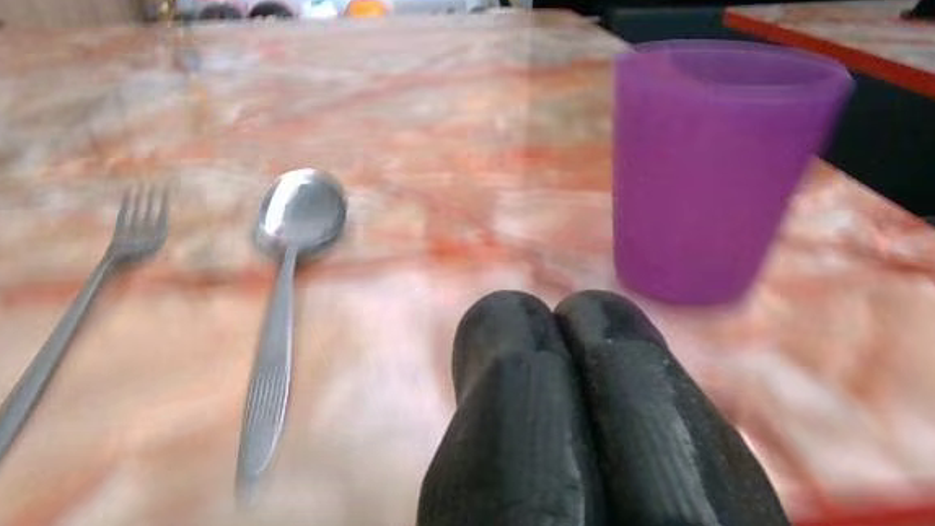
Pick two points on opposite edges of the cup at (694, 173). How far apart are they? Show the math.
Physical span ≈ 6.2 cm
Opposite edges: (613, 173), (803, 173)
Apparent span = 803 − 613 = 190 px
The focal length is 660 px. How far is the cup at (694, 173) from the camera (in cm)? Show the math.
Distance from the camera = focal length × physical span / apparent span = 660 × 6.2 / 190 = 21.5 cm
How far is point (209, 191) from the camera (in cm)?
34.4
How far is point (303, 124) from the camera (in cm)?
44.9
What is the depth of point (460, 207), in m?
0.318
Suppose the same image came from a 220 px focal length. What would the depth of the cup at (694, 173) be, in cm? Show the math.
Distance from the camera = focal length × physical span / apparent span = 220 × 6.2 / 190 = 7.2 cm
